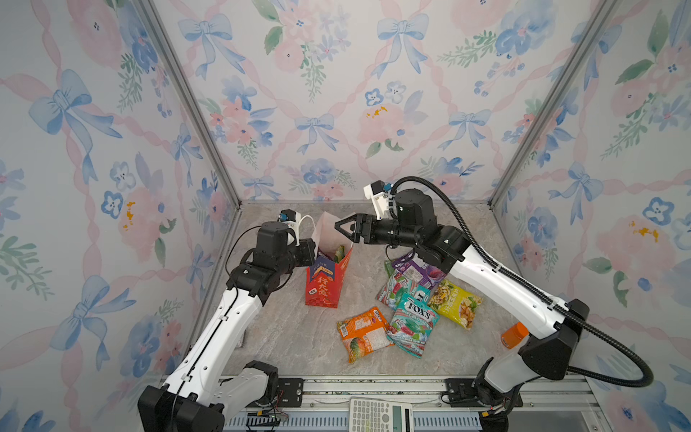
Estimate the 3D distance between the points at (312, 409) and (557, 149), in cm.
110.8
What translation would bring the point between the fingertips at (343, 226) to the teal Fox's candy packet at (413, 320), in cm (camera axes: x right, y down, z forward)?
21.8, 29.8, 18.0
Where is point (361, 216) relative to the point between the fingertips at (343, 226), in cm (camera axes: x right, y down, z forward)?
4.2, -1.9, -8.9
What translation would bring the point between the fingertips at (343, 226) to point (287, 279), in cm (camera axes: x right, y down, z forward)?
-13.9, 13.4, -0.3
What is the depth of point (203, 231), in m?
1.006
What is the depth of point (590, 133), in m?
0.798
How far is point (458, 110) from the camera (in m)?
0.950
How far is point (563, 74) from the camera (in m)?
0.827
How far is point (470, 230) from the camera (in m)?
1.132
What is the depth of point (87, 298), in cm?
54.5
